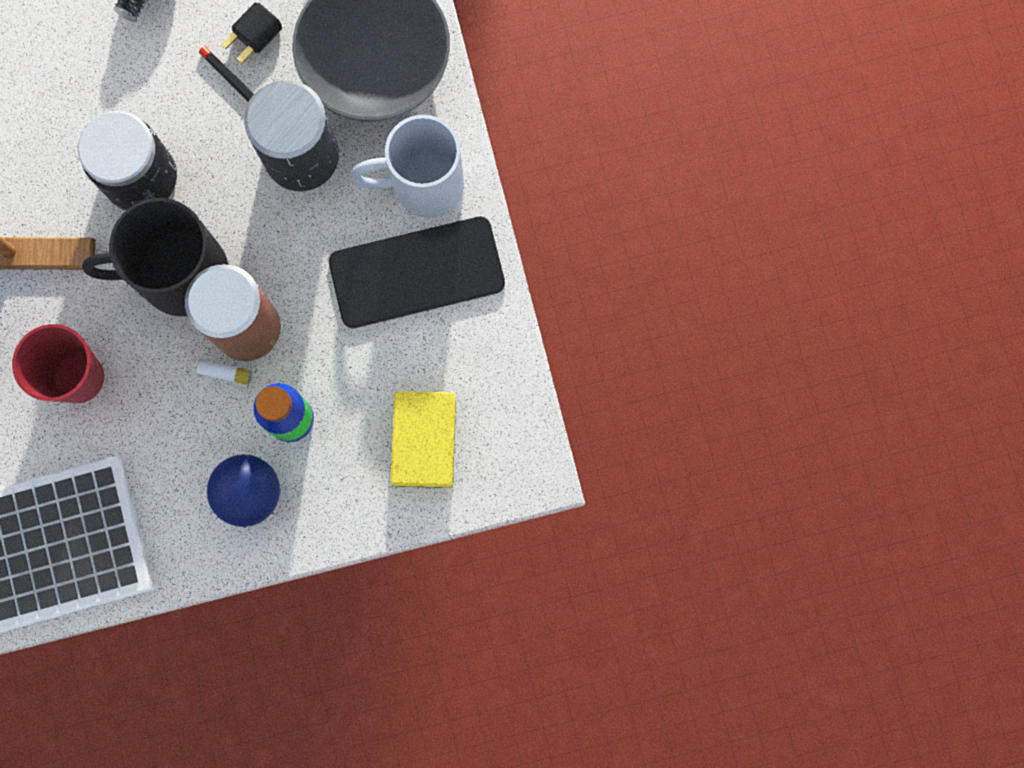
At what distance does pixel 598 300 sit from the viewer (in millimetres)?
2357

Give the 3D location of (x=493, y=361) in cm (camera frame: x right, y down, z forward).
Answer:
(-1.8, -2.1, 139.1)

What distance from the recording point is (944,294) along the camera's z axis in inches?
92.75

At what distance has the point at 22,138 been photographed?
4.692 ft

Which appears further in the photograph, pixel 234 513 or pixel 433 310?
pixel 433 310

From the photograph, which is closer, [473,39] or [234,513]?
[234,513]

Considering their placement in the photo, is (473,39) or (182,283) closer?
(182,283)

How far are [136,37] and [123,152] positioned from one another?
179 millimetres

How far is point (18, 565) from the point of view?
1.344 meters

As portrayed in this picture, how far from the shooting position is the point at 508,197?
2387 mm

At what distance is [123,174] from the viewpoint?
1325 millimetres

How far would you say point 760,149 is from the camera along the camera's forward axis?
239.8 cm

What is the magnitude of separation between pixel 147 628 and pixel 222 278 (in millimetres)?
1146

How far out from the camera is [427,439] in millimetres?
1353

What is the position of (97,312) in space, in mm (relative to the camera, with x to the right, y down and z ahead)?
(-398, -69, 1401)

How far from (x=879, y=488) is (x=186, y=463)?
4.227 feet
